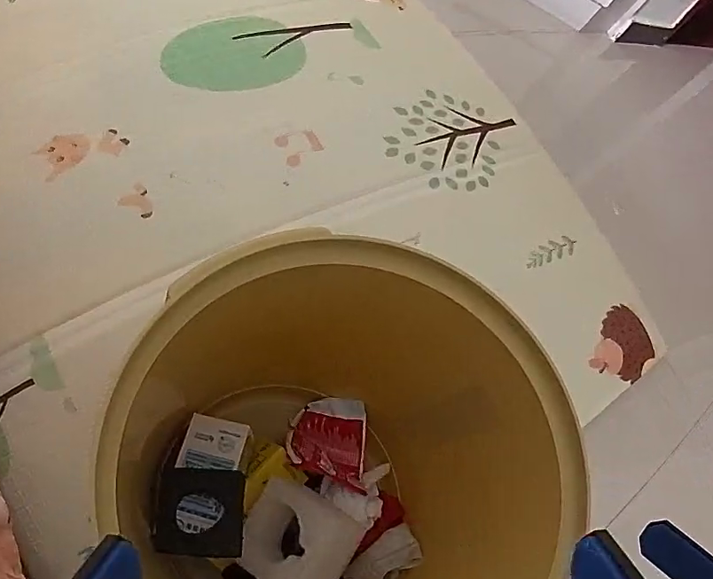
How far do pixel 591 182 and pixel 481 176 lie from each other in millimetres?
259

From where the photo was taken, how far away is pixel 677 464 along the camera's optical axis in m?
0.703

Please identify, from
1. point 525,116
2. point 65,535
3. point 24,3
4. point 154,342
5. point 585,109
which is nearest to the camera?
point 154,342

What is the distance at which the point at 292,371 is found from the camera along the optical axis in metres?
0.465

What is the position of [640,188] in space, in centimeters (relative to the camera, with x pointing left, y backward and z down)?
(-53.9, -94.2, -21.5)

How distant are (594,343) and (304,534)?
0.508 m

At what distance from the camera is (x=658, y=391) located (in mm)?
744

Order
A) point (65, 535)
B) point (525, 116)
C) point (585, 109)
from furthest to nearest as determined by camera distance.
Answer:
1. point (585, 109)
2. point (525, 116)
3. point (65, 535)

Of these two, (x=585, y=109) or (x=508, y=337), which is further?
(x=585, y=109)

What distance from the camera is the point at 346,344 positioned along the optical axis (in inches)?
16.17

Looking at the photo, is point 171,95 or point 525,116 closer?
point 171,95

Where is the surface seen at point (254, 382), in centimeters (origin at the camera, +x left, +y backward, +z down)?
(9.1, -47.3, 8.1)

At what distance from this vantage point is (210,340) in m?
0.327

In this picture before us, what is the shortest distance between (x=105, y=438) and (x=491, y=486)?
0.892 feet

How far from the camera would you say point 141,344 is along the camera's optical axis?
0.258 meters

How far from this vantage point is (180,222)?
0.585 metres

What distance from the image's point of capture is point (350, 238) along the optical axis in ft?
1.038

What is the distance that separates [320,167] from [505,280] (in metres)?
0.278

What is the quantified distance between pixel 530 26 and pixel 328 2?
47.7cm

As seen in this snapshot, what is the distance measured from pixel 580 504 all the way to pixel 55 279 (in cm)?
52.3

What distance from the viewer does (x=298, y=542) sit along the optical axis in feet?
1.327

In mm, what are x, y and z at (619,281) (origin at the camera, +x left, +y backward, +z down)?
(-410, -789, -26)

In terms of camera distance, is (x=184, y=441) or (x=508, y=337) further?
(x=184, y=441)
